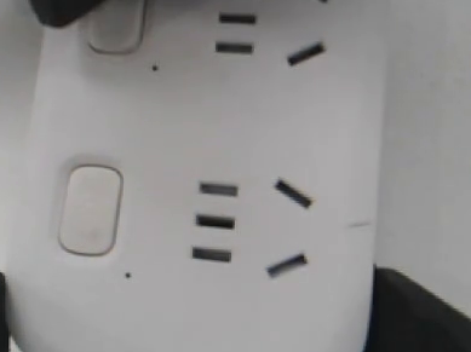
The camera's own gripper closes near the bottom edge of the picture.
Which way and how far, horizontally and vertically, to line the fingers up with the power strip at x=196, y=304 (mm)?
1 mm right, 13 mm up
